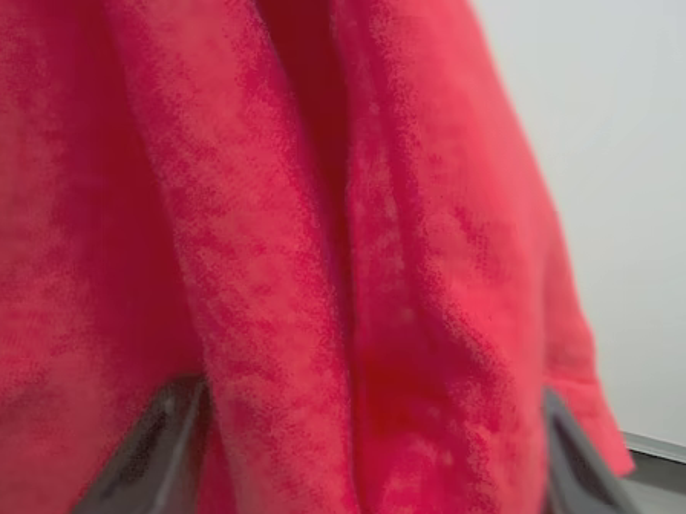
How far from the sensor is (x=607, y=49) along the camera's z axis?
575mm

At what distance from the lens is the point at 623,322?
2.192 feet

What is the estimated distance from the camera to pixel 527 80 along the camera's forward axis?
60.4cm

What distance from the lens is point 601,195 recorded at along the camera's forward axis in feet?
2.053

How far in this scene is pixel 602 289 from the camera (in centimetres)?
66.1
